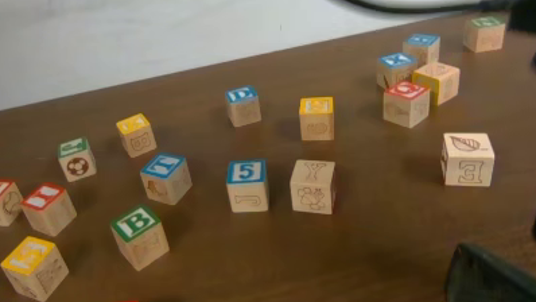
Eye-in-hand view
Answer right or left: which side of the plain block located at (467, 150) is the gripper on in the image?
left
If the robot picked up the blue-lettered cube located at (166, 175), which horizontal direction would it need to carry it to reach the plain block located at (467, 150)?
right
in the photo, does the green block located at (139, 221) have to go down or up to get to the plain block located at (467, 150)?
up
